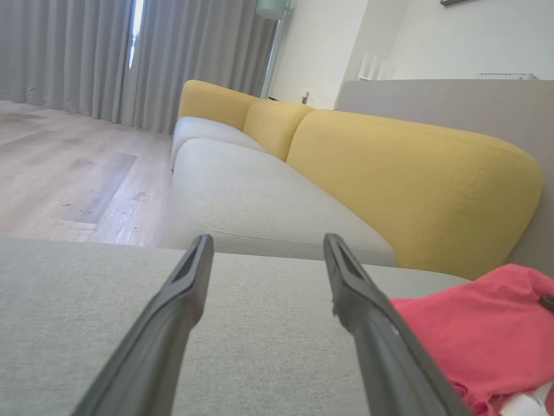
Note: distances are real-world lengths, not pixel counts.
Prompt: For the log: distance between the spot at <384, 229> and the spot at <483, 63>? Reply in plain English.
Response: ~1.011 m

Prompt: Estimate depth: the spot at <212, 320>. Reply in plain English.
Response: 0.257 m.

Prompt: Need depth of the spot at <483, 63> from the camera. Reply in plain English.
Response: I'd say 1.275 m.

